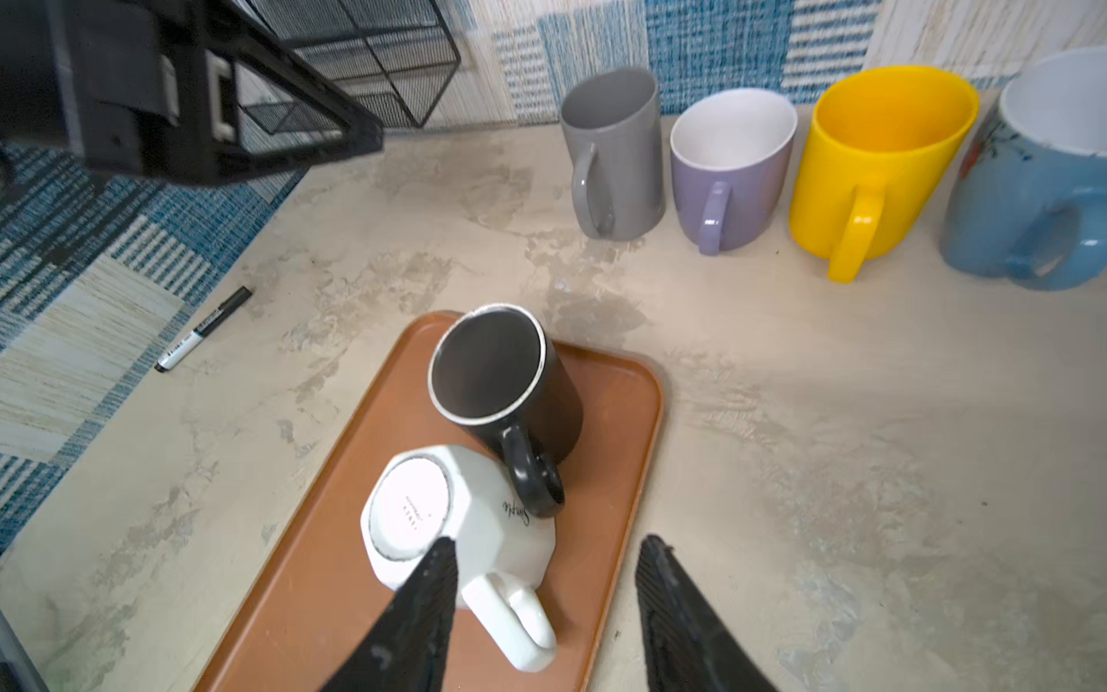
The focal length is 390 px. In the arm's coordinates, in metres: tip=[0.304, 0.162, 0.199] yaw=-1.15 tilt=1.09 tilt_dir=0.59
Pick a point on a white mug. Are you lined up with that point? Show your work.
White mug: pixel (444, 491)
Where the gripper would land if lowered straight down: (635, 600)
Offset right in the picture ≈ -0.073 m
Offset up in the picture ≈ 0.039 m
Picture right, in the arm's axes = (cos(yaw), sin(yaw)) = (cos(-1.15), sin(-1.15)) = (0.408, -0.913)
Picture up, in the arm's axes = (-sin(yaw), cos(yaw)) = (0.913, 0.408)
Move = offset right · picture right + offset up · picture up = -0.073 · (0.408, -0.913) + 0.039 · (0.913, 0.408) = (0.006, 0.083) m
New position = tip + move = (0.304, 0.162) + (0.006, 0.083) = (0.310, 0.245) m
Length of the move = √(0.006² + 0.083²) = 0.083 m
Lined up (within 0.02 m)? 0.083 ≥ 0.02, so no
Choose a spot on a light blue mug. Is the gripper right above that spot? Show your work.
Light blue mug: pixel (997, 222)
Where the gripper would land if lowered straight down: (635, 600)
Offset right in the picture ≈ 0.240 m
Offset up in the picture ≈ 0.167 m
Picture right, in the arm's axes = (cos(yaw), sin(yaw)) = (cos(-1.15), sin(-1.15)) = (0.408, -0.913)
Picture up, in the arm's axes = (-sin(yaw), cos(yaw)) = (0.913, 0.408)
Move = offset right · picture right + offset up · picture up = 0.240 · (0.408, -0.913) + 0.167 · (0.913, 0.408) = (0.250, -0.151) m
New position = tip + move = (0.304, 0.162) + (0.250, -0.151) = (0.554, 0.011) m
Length of the move = √(0.250² + (-0.151)²) = 0.292 m
Lined up (within 0.02 m)? 0.292 ≥ 0.02, so no
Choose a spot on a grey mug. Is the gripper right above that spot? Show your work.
Grey mug: pixel (609, 109)
Where the gripper would land if lowered straight down: (635, 600)
Offset right in the picture ≈ 0.036 m (as if seen from straight overhead; perspective puts the point's pixel left of the landing spot)
Offset up in the picture ≈ 0.342 m
Picture right, in the arm's axes = (cos(yaw), sin(yaw)) = (cos(-1.15), sin(-1.15)) = (0.408, -0.913)
Picture up, in the arm's axes = (-sin(yaw), cos(yaw)) = (0.913, 0.408)
Move = offset right · picture right + offset up · picture up = 0.036 · (0.408, -0.913) + 0.342 · (0.913, 0.408) = (0.327, 0.107) m
New position = tip + move = (0.304, 0.162) + (0.327, 0.107) = (0.631, 0.269) m
Length of the move = √(0.327² + 0.107²) = 0.344 m
Lined up (within 0.02 m)? 0.344 ≥ 0.02, so no
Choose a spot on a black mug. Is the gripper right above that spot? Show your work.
Black mug: pixel (501, 387)
Where the gripper would land if lowered straight down: (635, 600)
Offset right in the picture ≈ -0.052 m
Offset up in the picture ≈ 0.096 m
Picture right, in the arm's axes = (cos(yaw), sin(yaw)) = (cos(-1.15), sin(-1.15)) = (0.408, -0.913)
Picture up, in the arm's axes = (-sin(yaw), cos(yaw)) = (0.913, 0.408)
Move = offset right · picture right + offset up · picture up = -0.052 · (0.408, -0.913) + 0.096 · (0.913, 0.408) = (0.066, 0.087) m
New position = tip + move = (0.304, 0.162) + (0.066, 0.087) = (0.370, 0.249) m
Length of the move = √(0.066² + 0.087²) = 0.109 m
Lined up (within 0.02 m)? 0.109 ≥ 0.02, so no
